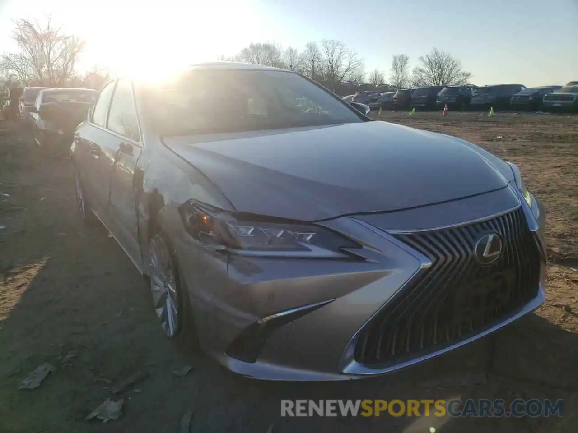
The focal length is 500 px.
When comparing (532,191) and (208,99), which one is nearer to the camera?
(208,99)

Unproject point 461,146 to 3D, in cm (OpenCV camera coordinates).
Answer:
(102, -41, 293)

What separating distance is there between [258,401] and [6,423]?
3.83ft

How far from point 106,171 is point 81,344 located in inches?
55.3

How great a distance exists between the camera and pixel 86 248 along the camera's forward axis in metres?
4.75

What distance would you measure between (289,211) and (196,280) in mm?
574

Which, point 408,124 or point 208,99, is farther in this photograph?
point 408,124

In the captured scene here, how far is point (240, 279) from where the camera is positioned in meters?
2.03

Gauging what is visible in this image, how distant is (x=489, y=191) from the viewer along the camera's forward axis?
7.64ft

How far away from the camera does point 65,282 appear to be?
3.91m

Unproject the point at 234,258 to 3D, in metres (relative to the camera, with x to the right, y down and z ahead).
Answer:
(-0.23, 0.18, 2.07)

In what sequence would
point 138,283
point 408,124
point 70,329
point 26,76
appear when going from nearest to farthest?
point 70,329 → point 138,283 → point 408,124 → point 26,76

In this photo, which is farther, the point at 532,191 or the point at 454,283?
the point at 532,191

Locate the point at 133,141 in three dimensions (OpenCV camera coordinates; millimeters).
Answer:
(-1022, -494, 3270)

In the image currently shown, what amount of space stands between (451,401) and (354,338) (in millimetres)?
722

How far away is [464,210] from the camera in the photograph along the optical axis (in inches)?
83.3

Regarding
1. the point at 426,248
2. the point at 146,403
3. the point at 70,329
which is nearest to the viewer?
the point at 426,248

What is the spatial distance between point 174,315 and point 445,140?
1899 mm

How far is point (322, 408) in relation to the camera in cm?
232

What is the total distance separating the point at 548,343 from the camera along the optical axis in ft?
8.89

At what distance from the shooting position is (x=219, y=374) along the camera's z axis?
2.61 m

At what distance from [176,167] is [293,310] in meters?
1.09

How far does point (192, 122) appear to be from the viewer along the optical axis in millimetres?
3188
